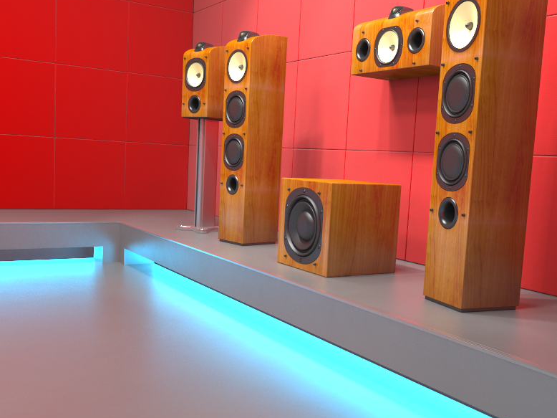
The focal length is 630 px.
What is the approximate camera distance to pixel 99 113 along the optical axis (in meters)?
4.61

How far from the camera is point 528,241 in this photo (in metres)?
2.35

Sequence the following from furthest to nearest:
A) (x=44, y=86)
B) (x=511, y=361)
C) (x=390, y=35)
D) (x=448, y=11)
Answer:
(x=44, y=86), (x=390, y=35), (x=448, y=11), (x=511, y=361)

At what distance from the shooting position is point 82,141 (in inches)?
180

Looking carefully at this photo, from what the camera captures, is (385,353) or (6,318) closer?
(385,353)

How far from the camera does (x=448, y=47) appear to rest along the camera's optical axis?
2.01 meters

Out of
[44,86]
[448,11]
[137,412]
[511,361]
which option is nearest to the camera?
[511,361]

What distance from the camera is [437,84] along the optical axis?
9.02ft

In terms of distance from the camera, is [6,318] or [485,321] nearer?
[485,321]

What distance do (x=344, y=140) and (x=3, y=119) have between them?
238 centimetres

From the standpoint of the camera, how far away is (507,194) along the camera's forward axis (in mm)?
1942

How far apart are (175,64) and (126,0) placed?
0.55m

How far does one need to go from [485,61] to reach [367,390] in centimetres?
104

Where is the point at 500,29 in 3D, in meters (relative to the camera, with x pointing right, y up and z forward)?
(0.65, 0.53, 1.87)

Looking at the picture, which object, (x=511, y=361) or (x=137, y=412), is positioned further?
(x=137, y=412)

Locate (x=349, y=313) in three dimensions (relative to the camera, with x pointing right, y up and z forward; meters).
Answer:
(0.22, -0.33, 1.99)

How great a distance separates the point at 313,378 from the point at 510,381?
27.8 inches

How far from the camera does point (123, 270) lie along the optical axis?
368 cm

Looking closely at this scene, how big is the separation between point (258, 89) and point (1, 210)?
2.15 metres

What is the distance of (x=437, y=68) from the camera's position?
2.55 metres

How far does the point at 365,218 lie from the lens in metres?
2.47

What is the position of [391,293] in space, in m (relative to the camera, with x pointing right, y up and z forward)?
(0.39, -0.29, 2.16)

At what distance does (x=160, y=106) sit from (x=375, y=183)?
2.75 meters
